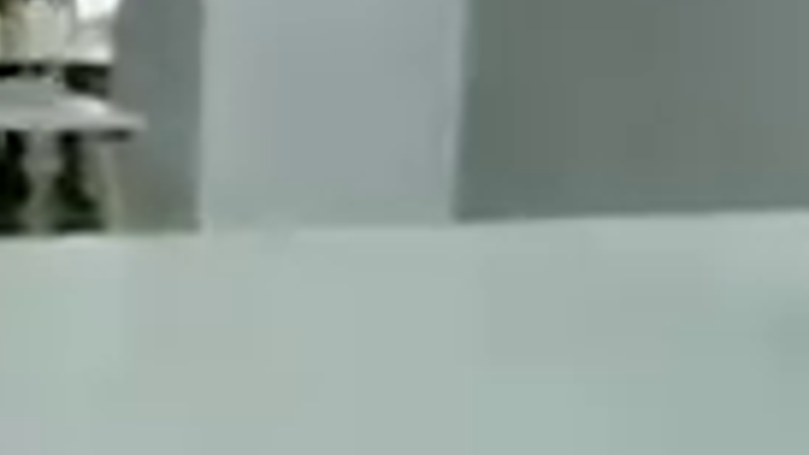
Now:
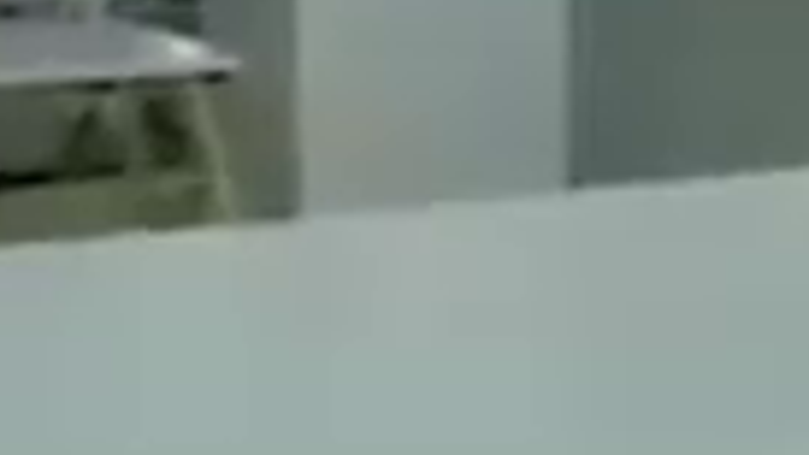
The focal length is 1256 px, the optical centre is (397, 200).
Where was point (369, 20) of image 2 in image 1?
[269, 95]
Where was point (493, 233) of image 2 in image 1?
[352, 251]
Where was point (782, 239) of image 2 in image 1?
[612, 265]
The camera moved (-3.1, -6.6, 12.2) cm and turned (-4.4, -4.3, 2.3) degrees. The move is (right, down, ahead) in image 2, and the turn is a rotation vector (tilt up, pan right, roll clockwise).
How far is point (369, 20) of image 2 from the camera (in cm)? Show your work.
In image 1: (269, 95)
Lens distortion: small
With the camera's turn undone = (269, 95) rotated by (4.4, 4.3, -2.3) degrees = (357, 1)
Parallax in y = 1 - 20 = -19 px
Pixels from centre = 1 - 200 = -199 px
Depth = (focal length · move down - pixels from centre · move ahead) / parallax = (1256 · (-6.6) - (-199) · 12.2) / (-19) = (-8289.6 - (-2427.8)) / (-19) = -5861.8 / (-19) = 308.5 cm
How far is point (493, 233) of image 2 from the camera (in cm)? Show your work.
In image 1: (352, 251)
Lens distortion: small
With the camera's turn undone = (352, 251) rotated by (4.4, 4.3, -2.3) degrees = (446, 154)
Parallax in y = 154 - 233 = -79 px
Pixels from centre = 154 - 200 = -46 px
Depth = (focal length · move down - pixels from centre · move ahead) / parallax = (1256 · (-6.6) - (-46) · 12.2) / (-79) = (-8289.6 - (-561.2)) / (-79) = -7728.4 / (-79) = 97.8 cm
